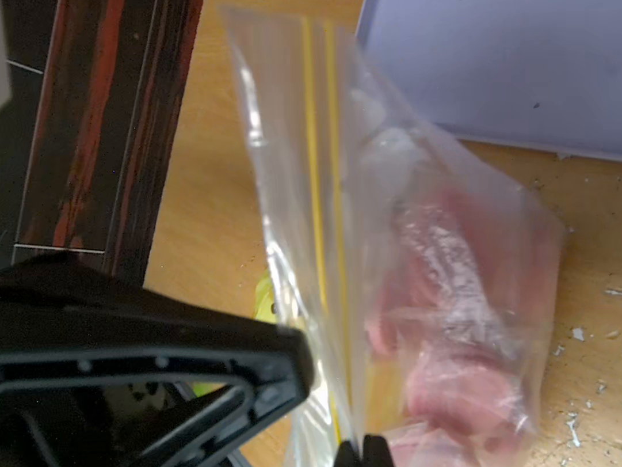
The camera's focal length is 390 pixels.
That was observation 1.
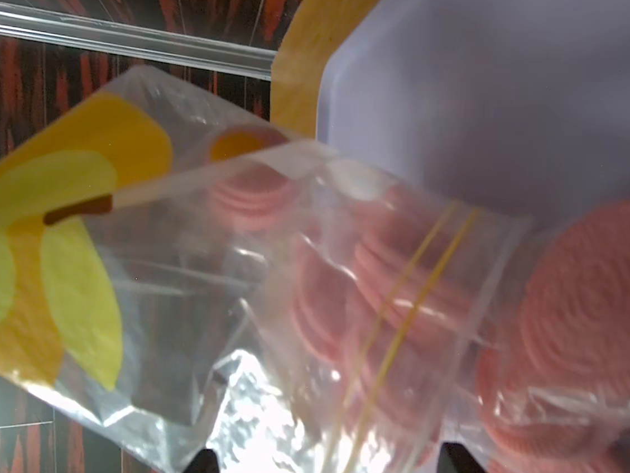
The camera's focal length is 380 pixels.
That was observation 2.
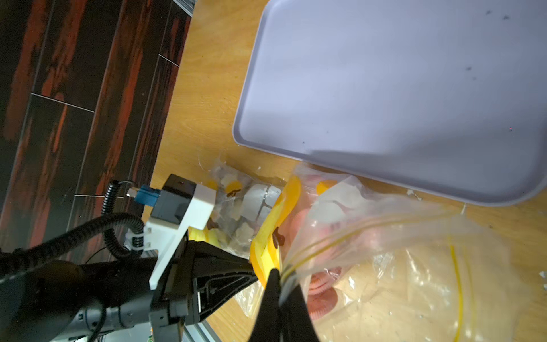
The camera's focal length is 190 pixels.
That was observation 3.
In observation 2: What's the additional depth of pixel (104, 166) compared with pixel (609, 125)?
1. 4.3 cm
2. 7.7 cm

1

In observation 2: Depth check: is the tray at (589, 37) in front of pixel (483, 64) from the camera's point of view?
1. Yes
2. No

1

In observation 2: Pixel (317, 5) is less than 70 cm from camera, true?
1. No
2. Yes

2

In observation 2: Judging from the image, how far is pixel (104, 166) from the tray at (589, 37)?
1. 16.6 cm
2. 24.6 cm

1

